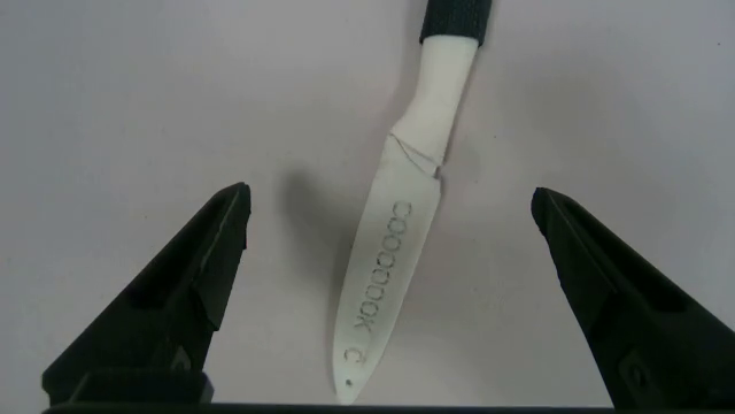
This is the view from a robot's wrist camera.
How far does the knife at [403, 230] lie from the point of view of this shot, in centimetres? Tell me briefly. Roughly 15.7 cm from the viewpoint.
How far does the surface at [355, 307] lie from the point of view of this shot, in centimetres? Tell me briefly. Roughly 16.3 cm from the viewpoint.
How far does the surface at [277, 217] lie from the point of view of this shot, in centimetres? Tell me briefly. Roughly 18.1 cm from the viewpoint.
